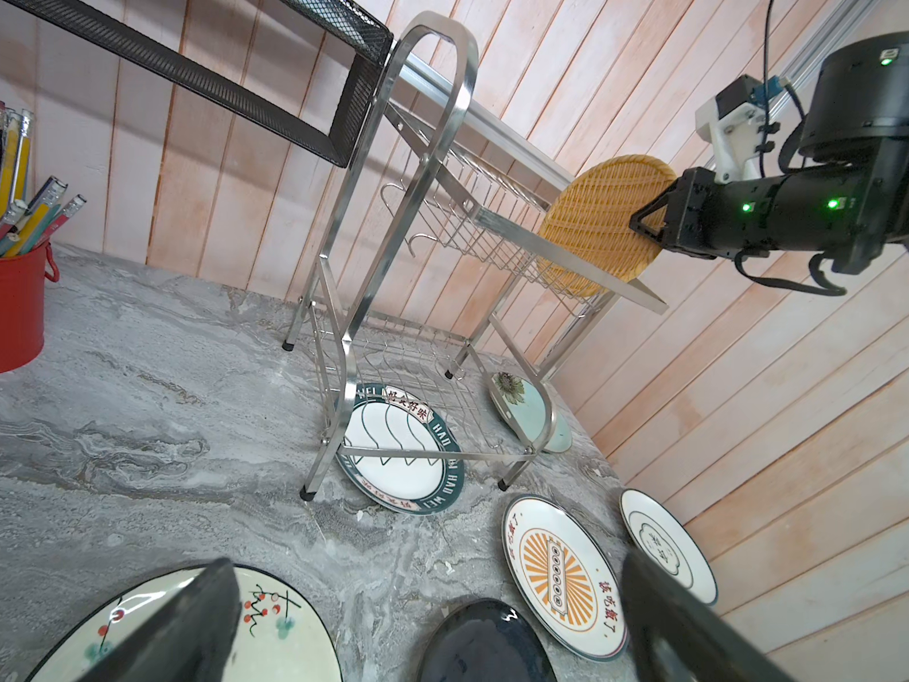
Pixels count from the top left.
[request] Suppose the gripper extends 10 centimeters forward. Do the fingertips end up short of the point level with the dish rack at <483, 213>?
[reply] yes
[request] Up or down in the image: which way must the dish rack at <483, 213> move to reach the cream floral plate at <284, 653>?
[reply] down
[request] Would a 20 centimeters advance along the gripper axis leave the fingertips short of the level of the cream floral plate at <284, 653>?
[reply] no
